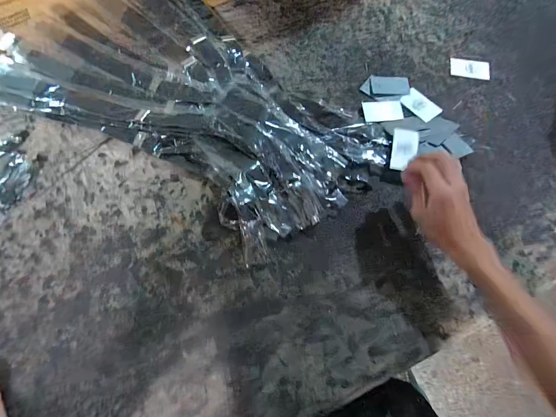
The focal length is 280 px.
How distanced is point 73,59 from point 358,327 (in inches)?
27.31

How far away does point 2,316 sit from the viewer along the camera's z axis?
16.84 inches

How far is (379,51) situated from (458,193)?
0.353 meters

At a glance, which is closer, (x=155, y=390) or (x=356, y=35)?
(x=155, y=390)

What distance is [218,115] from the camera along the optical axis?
1.510 feet

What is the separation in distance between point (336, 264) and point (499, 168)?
32.3cm

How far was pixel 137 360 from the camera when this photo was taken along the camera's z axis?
0.404 m

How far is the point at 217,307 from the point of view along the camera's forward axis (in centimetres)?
42.7

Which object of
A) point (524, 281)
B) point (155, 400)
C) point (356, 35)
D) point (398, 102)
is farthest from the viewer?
point (356, 35)

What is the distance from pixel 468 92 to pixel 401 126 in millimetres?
160

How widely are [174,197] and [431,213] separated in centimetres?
39.4

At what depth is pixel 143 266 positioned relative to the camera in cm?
44.6

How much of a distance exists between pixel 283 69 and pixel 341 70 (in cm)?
11.2

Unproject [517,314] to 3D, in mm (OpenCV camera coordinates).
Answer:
(296, 130, 349)

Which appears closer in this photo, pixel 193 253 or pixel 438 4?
pixel 193 253

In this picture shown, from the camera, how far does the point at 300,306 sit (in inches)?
16.67

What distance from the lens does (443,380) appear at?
3.566 feet

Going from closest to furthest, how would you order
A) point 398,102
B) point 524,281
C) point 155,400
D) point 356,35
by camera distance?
point 155,400 → point 524,281 → point 398,102 → point 356,35

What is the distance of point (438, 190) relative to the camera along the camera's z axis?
0.362m

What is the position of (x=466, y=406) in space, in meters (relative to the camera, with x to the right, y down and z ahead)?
(0.726, 0.758, 1.087)

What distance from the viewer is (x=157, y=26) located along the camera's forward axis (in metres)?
0.549

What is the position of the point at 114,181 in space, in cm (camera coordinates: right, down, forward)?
(-28.3, -4.6, 49.1)

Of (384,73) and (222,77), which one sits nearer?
(222,77)
